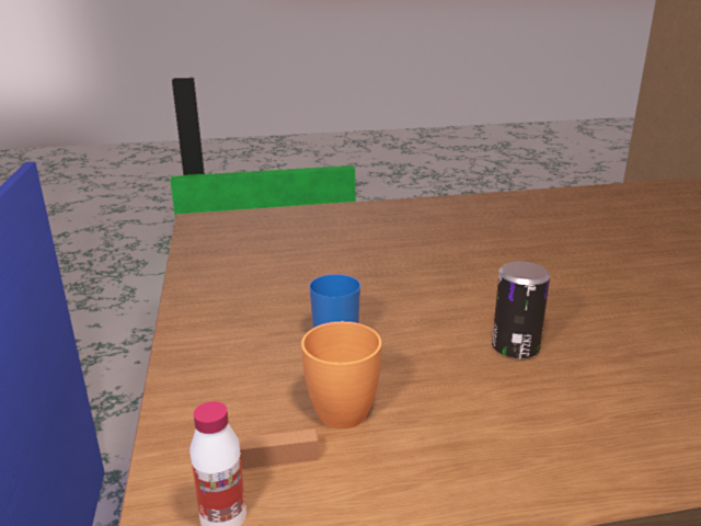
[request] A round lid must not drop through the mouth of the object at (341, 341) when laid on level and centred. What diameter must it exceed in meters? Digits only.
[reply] 0.086
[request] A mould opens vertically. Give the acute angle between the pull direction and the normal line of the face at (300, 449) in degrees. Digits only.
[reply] 90
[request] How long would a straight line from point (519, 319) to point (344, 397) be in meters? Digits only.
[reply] 0.276
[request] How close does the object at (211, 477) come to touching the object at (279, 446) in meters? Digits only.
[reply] 0.038
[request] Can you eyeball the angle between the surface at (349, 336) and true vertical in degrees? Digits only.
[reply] 2
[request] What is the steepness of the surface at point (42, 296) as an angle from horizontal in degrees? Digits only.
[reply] 90
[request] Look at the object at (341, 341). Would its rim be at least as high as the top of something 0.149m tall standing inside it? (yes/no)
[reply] No
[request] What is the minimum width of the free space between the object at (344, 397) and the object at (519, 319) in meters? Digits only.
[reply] 0.202
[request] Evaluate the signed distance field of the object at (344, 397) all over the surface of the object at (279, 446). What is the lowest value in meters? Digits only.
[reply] 0.029
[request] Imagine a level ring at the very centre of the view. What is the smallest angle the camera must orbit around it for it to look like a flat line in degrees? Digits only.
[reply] 25
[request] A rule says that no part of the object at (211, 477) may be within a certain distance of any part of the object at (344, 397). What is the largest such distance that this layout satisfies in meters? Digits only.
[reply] 0.127
